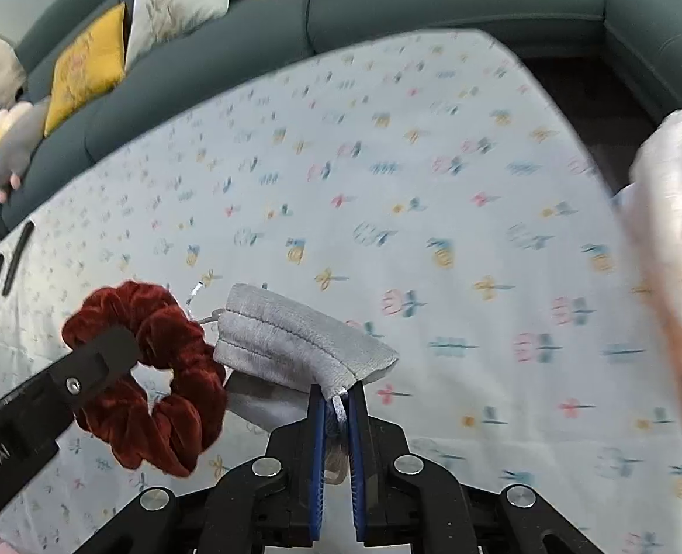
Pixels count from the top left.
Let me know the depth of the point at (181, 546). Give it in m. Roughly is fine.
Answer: 0.06m
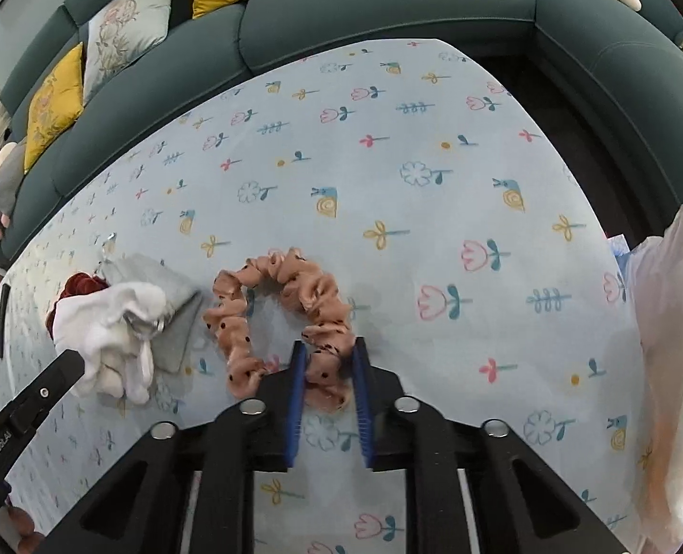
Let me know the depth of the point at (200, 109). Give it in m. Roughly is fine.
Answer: 0.22m
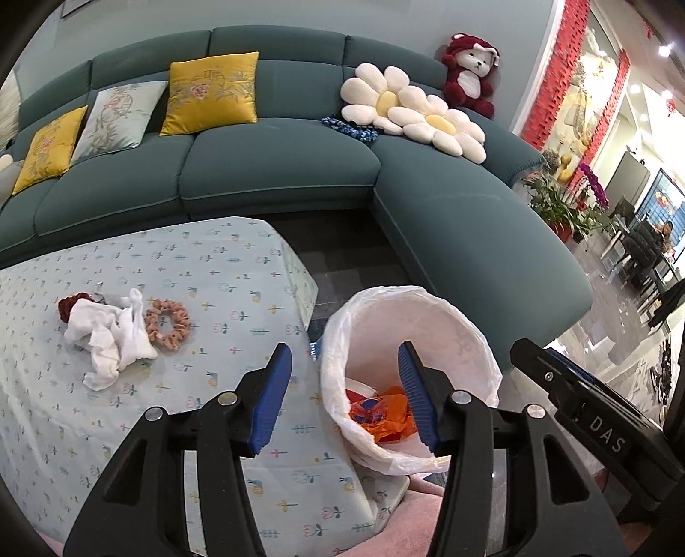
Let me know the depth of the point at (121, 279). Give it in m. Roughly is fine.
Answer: 0.32m
